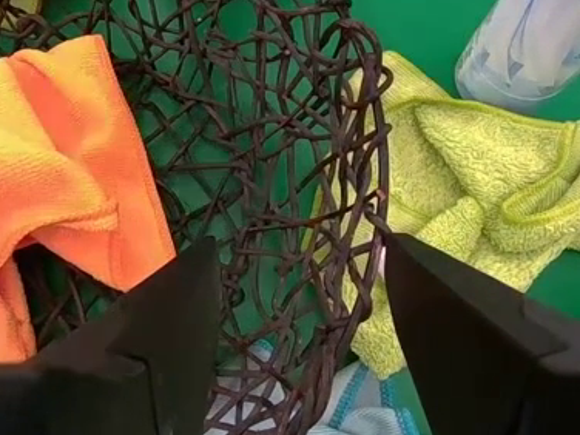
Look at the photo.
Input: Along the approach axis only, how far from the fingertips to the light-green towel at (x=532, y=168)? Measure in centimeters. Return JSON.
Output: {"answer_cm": 16.5}
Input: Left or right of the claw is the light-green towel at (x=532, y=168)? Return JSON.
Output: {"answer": "right"}
